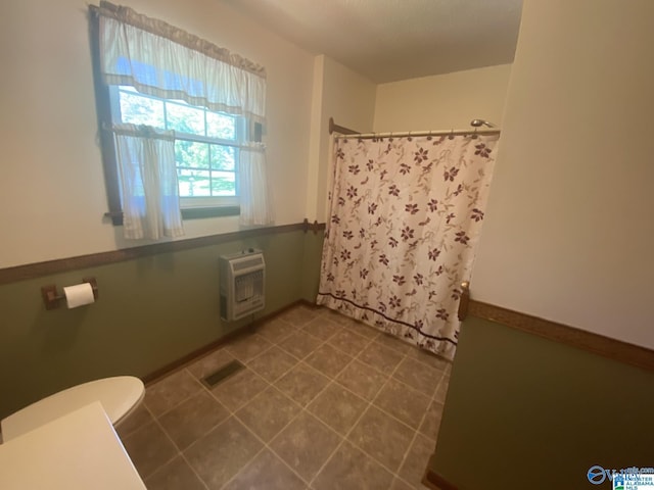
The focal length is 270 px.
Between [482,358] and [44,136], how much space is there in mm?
2057

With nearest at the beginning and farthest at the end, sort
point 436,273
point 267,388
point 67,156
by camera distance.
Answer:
point 67,156 → point 267,388 → point 436,273

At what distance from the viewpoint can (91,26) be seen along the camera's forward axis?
119cm

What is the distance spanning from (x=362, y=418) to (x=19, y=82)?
2251 millimetres

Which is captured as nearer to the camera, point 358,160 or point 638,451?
point 638,451

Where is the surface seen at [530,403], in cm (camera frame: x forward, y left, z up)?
(99, -76, -59)

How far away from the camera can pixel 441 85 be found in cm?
249

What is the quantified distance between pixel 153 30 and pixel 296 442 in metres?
2.22

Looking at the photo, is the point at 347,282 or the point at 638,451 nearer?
the point at 638,451

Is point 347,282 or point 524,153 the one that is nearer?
point 524,153

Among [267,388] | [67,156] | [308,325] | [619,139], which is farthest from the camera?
[308,325]

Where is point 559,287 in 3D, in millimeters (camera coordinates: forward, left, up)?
(894, -780, -142)

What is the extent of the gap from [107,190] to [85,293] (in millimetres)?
516

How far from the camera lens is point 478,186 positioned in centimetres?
183

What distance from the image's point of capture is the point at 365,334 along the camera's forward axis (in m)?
2.40

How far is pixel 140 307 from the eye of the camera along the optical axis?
1.58 meters

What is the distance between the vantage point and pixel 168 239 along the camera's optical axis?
1636mm

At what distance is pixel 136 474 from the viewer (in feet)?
1.73

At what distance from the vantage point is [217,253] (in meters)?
1.93

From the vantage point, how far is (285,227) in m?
2.42

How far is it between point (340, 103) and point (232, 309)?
207 cm

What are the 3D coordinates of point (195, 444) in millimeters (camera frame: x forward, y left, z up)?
(1347, 664, -1011)

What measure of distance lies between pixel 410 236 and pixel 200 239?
158 cm
